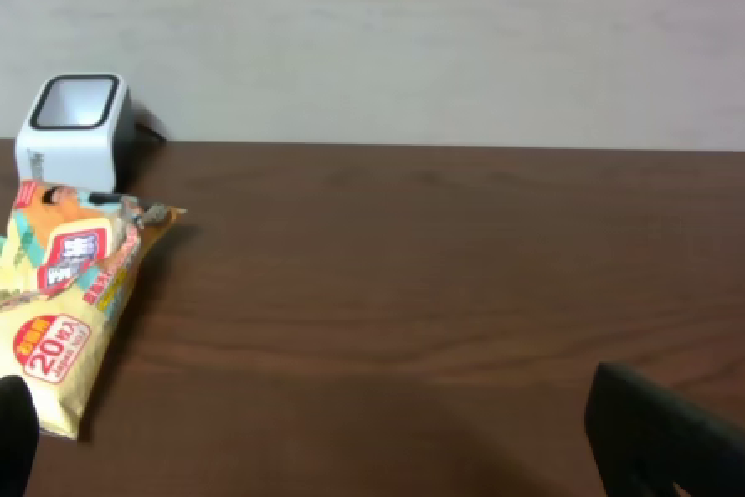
- the printed yellow snack packet along-axis offset from fingertips (centimetres): 16.6
- the printed yellow snack packet side-to-side offset from the jaws (centimetres; positive means left): +14.5
